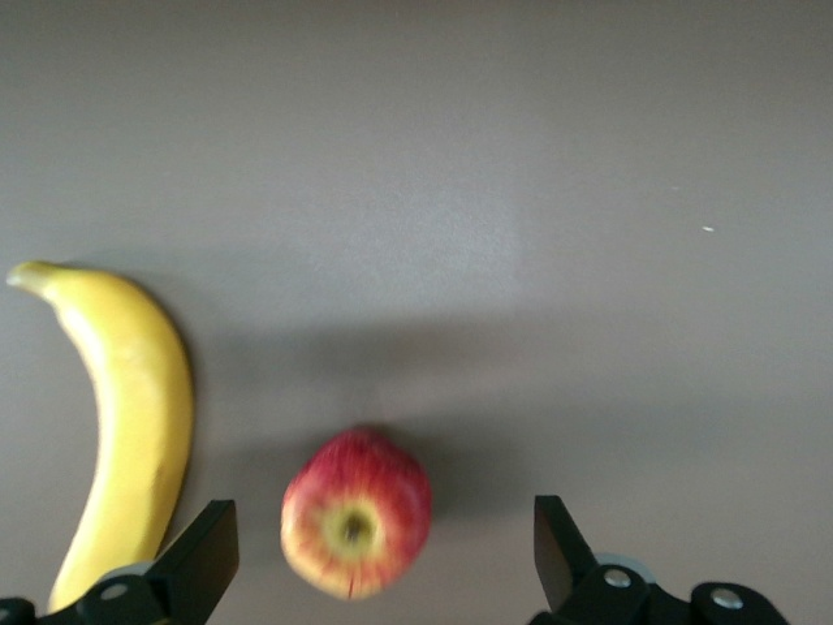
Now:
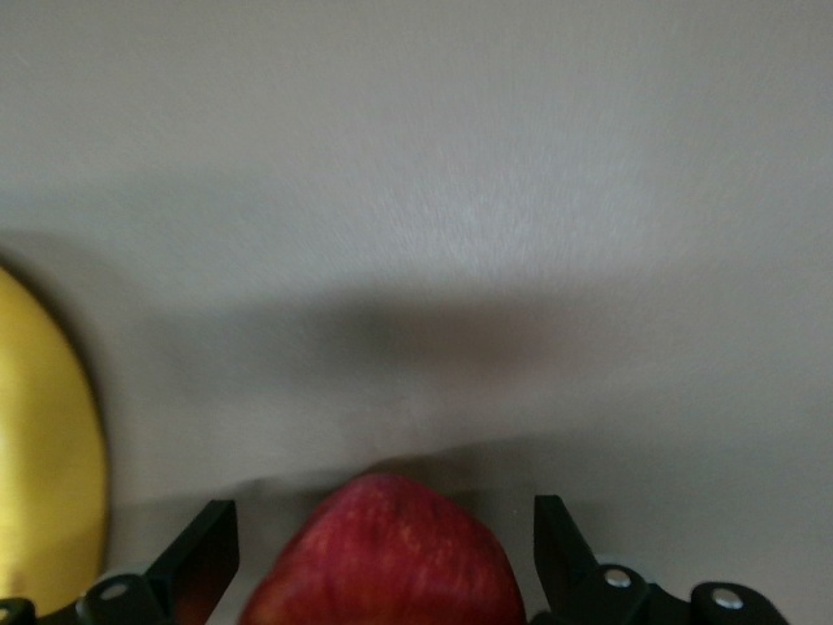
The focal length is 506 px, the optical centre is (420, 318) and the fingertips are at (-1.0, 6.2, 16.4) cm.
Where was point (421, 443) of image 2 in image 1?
[385, 413]
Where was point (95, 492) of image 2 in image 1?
[189, 439]
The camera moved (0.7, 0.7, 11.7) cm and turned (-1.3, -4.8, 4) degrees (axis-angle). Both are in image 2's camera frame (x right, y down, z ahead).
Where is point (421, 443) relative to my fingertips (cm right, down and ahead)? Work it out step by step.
Same point in image 1: (385, 413)
Lens distortion: small
Without the rotation = (385, 413) rotated by (1.3, 4.8, -4) degrees = (434, 402)
Parallax in y = 402 - 443 = -41 px
Pixels from centre = 402 - 318 = 84 px
Depth = (focal length * move down - pixels from centre * move ahead) / parallax = (506 * 0.7 - 84 * 11.7) / (-41) = (354.2 - 982.8) / (-41) = -628.6 / (-41) = 15.3 cm
Right of the camera = (x - centre x) * depth / focal length = (421 - 420) * 15.3 / 506 = 0.0 cm
Down from the camera = (y - centre y) * depth / focal length = (443 - 318) * 15.3 / 506 = 3.8 cm
From the fingertips = (right, down, depth) - fingertips = (0.0, 3.8, 15.3) - (-1.0, 6.2, 16.4) = (1.0, -2.4, -1.1) cm
Between the fingers? no
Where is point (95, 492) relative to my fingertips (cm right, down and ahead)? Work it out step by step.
Same point in image 1: (189, 439)
Lens distortion: small
Without the rotation = (189, 439) rotated by (1.3, 4.8, -4) degrees = (248, 437)
Parallax in x = 248 - 95 = 153 px
Pixels from centre = 248 - 420 = -172 px
Depth = (focal length * move right - pixels from centre * move ahead) / parallax = (506 * 0.7 - (-172) * 11.7) / 153 = (354.2 - (-2012.4)) / 153 = 2366.6 / 153 = 15.5 cm
Right of the camera: about -10.1 cm
Down from the camera: about 5.4 cm
From the fingertips = (right, down, depth) - fingertips = (-10.1, 5.4, 15.5) - (-1.0, 6.2, 16.4) = (-9.1, -0.8, -0.9) cm
Between the fingers? no
